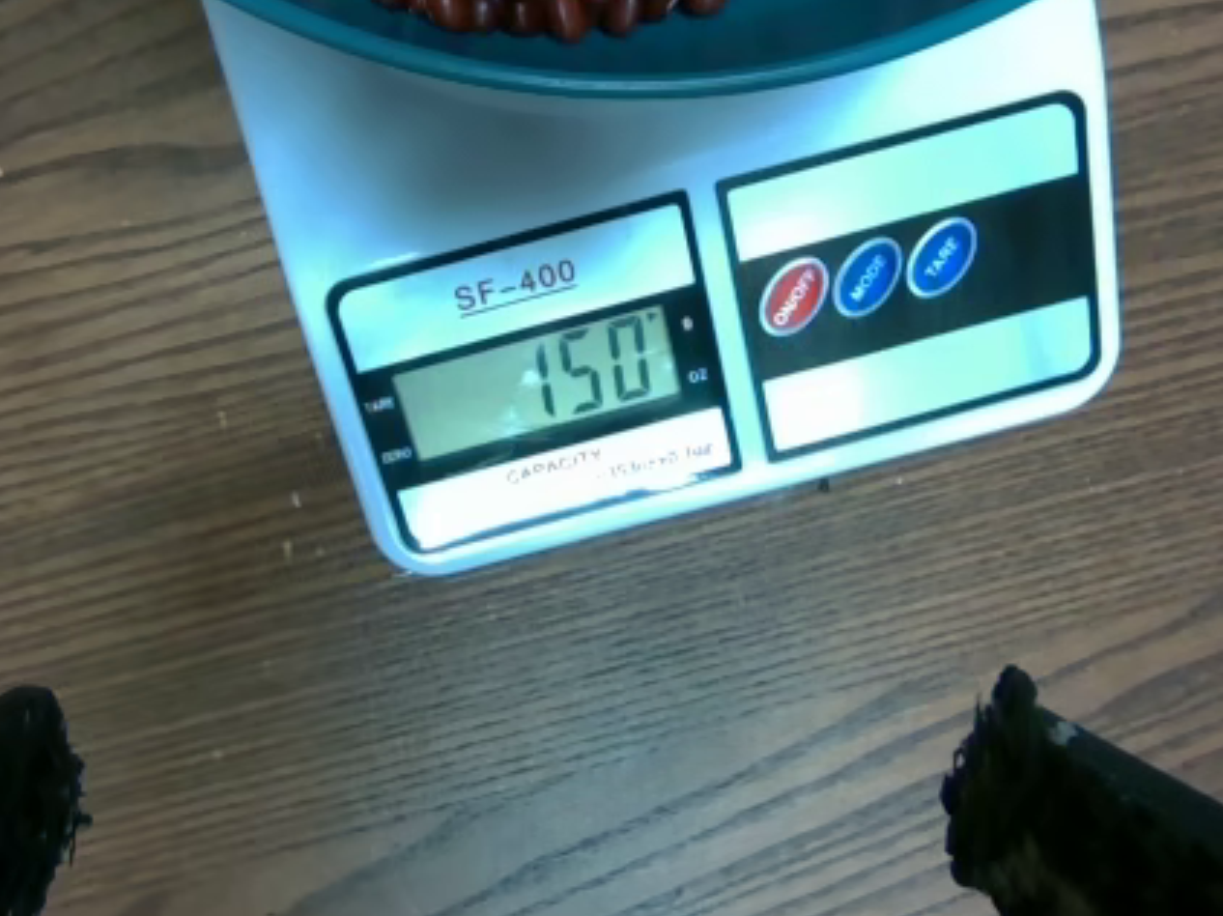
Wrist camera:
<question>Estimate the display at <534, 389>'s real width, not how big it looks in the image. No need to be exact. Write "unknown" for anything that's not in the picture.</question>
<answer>About 17 mm across.</answer>
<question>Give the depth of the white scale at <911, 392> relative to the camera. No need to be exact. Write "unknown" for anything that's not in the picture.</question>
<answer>Approximately 185 mm.</answer>
